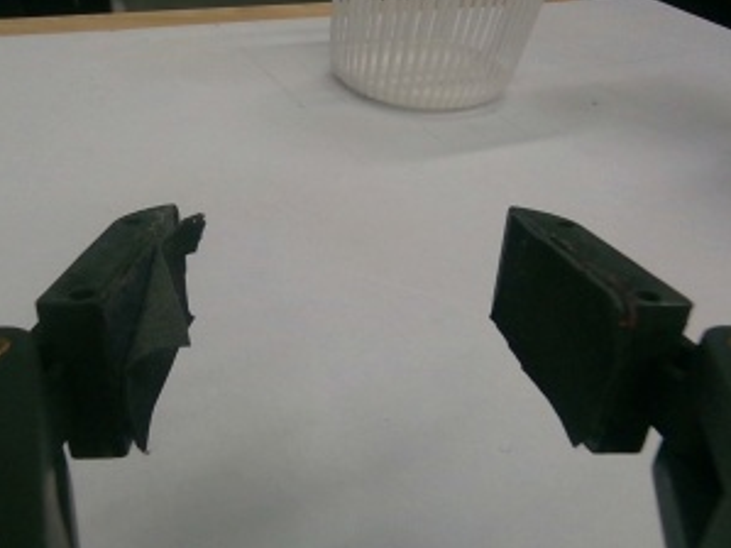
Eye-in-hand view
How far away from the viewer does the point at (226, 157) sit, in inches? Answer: ~10.6 in.
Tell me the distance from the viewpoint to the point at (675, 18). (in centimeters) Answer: ~61.3 cm.
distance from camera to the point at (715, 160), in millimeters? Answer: ~355 mm.
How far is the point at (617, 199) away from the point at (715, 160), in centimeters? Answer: ~10.6 cm.
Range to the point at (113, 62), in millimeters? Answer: ~334 mm.
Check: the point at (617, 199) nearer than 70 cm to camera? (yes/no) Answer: Yes.
